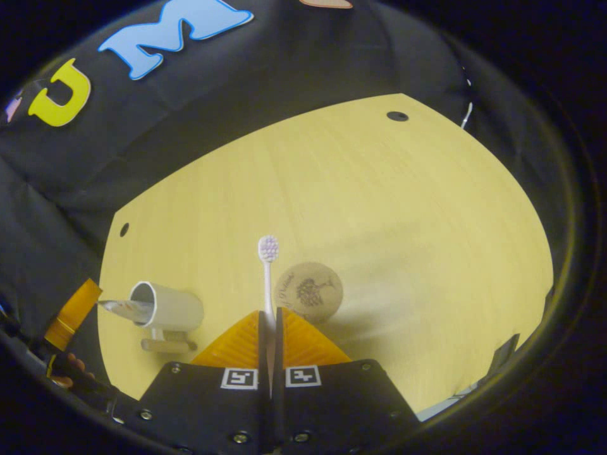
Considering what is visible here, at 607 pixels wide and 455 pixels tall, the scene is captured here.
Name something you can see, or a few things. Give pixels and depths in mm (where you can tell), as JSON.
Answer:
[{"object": "coaster", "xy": [308, 292], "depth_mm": 261}, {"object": "toothpaste", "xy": [120, 308]}, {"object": "toothbrush", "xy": [267, 272]}]

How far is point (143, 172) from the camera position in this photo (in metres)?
0.50

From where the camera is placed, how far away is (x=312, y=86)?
1.346 feet

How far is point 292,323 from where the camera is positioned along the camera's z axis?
0.12 m

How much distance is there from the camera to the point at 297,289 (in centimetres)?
26.7

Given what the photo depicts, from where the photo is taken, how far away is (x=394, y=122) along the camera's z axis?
400 mm

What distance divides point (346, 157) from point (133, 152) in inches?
24.03

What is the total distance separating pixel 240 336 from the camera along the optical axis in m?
0.10

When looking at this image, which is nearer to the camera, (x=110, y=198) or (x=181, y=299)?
(x=181, y=299)

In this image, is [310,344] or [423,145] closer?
[310,344]

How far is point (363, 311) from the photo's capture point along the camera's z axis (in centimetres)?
23.3

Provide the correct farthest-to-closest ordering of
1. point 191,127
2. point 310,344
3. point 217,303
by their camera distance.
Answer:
point 191,127
point 217,303
point 310,344

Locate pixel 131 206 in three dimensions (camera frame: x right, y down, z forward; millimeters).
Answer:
(-617, -96, 544)

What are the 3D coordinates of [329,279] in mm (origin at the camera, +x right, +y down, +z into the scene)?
(37, 78, 264)

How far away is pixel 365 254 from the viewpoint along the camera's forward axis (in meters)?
0.27

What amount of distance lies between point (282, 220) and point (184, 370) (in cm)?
29.4

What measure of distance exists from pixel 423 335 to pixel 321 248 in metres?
0.21

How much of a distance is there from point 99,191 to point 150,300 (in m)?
0.65
